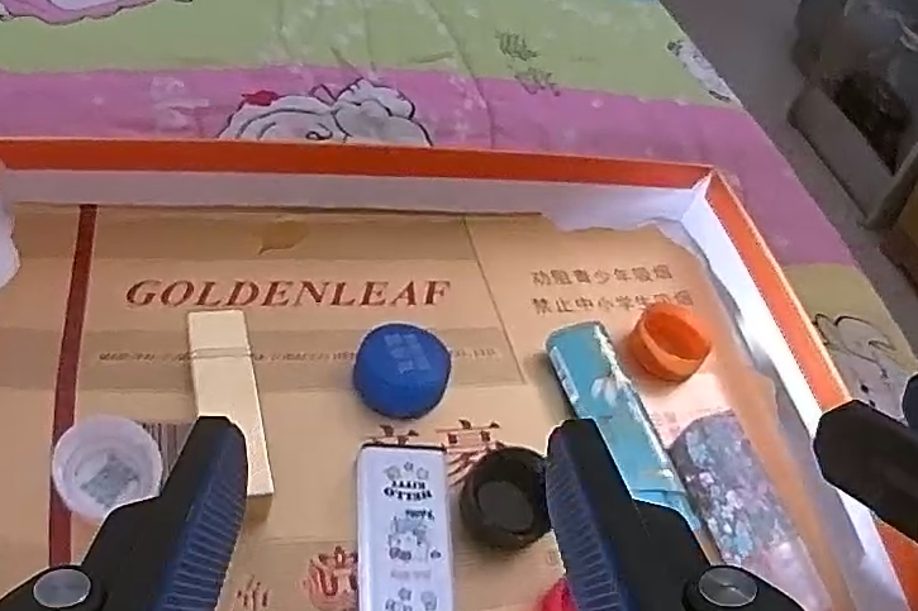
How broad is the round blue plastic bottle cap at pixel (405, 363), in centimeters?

2.9 cm

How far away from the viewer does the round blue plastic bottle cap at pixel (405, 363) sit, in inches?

9.4 in

